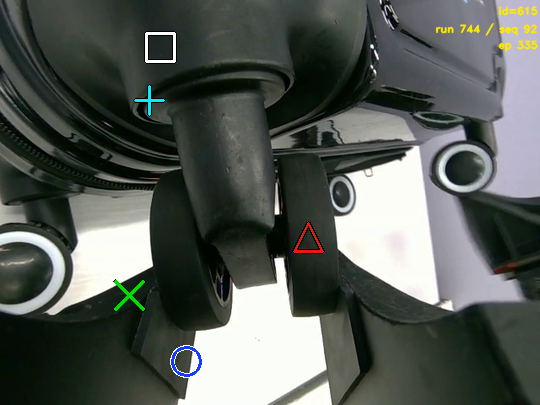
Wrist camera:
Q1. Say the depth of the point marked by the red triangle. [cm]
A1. The point marked by the red triangle sits 9.3cm from the camera.

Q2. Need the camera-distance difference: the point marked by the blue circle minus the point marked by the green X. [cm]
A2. Along the viewing axis, the point marked by the blue circle lies beyond the point marked by the green X by 3.3cm.

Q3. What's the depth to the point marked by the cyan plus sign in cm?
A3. Relative to the camera, the point marked by the cyan plus sign sits at a depth of 8.0cm.

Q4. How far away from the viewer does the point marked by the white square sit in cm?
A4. In this image, the depth of the point marked by the white square is roughly 7.7cm.

